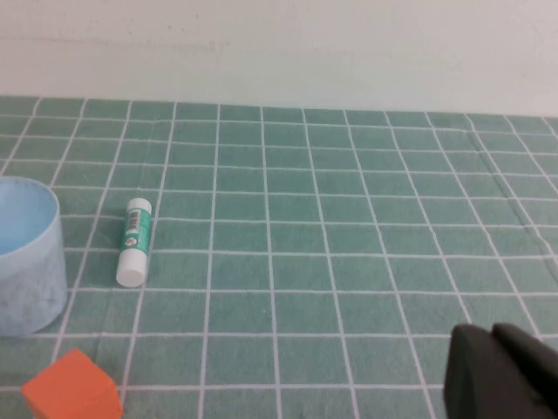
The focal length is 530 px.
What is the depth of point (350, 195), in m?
0.497
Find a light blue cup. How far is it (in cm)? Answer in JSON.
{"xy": [33, 288], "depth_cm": 32.4}
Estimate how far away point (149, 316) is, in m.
0.373
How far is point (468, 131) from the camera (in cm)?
60.5
